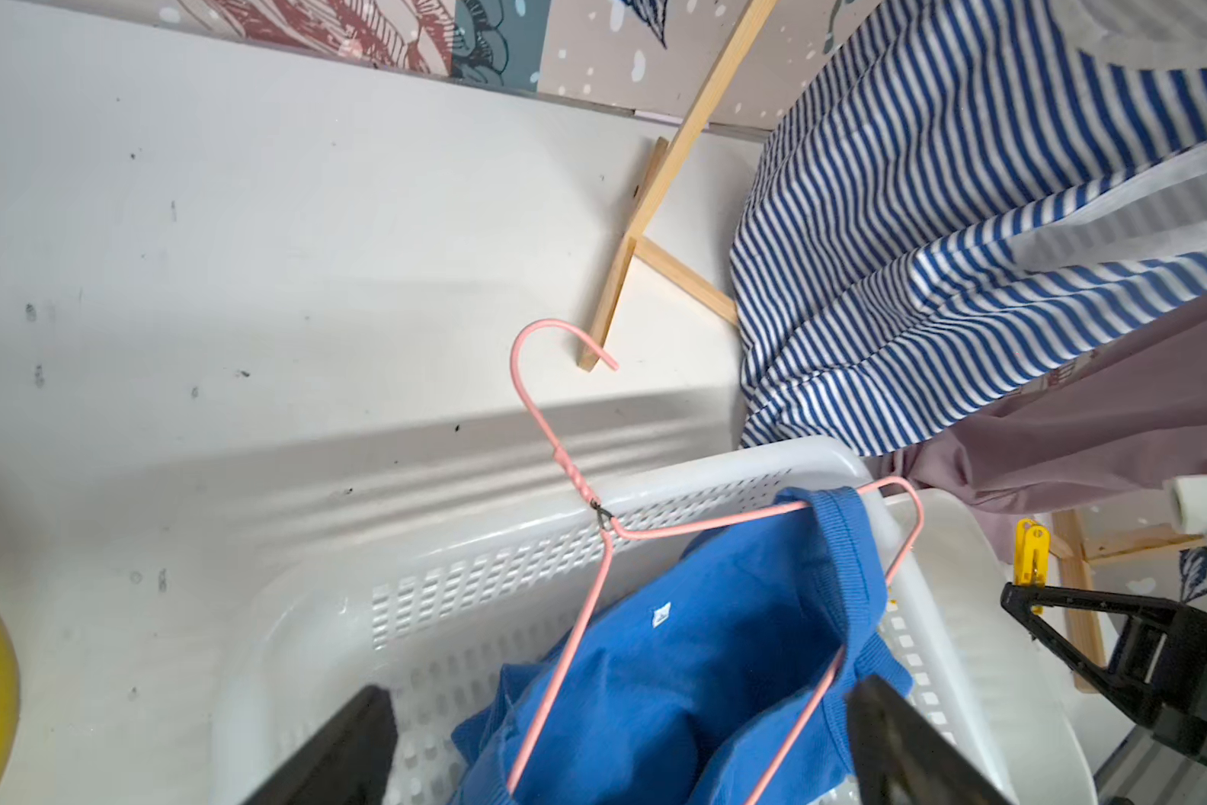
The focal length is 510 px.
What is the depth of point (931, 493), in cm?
42.6
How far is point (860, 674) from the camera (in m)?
0.296
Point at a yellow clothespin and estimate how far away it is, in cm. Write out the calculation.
Pixel: (1030, 546)
Opposite edges: (1029, 585), (1033, 521)
Span in pixels = √((1033 − 1029)² + (585 − 521)²) = 64 px
Actual span ≈ 3.9 cm
Distance = focal length × actual span ÷ span in pixels = 510 × 3.9 ÷ 64 = 31.1 cm
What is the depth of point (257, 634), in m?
0.171
